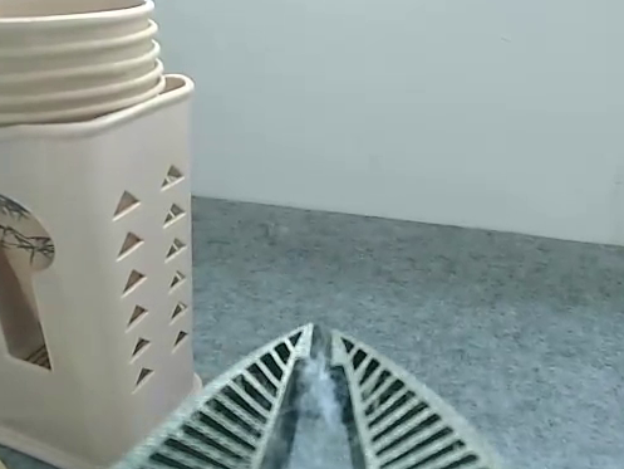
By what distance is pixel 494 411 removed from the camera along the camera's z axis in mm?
291

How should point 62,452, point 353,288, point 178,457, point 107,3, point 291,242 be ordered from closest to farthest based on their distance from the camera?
1. point 178,457
2. point 107,3
3. point 62,452
4. point 353,288
5. point 291,242

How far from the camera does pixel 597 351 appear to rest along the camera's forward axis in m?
0.338

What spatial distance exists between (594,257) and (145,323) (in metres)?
0.363

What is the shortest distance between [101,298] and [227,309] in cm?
15.7

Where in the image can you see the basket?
(82,297)

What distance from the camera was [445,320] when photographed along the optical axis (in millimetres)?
359

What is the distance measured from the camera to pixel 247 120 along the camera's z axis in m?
0.461

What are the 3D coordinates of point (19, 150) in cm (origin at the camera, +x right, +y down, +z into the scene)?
(-8.6, -2.5, 17.5)

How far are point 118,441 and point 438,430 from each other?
0.186m

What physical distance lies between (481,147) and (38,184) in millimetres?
347

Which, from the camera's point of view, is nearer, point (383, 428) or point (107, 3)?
point (383, 428)

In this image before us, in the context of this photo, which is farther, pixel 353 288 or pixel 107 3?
pixel 353 288

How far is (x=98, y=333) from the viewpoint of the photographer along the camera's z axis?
21.3 centimetres

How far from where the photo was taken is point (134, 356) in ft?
0.757

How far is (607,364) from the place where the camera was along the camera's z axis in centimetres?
32.8

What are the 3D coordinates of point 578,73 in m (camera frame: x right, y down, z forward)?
(0.198, -0.120, 0.408)

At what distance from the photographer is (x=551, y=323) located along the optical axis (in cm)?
36.0
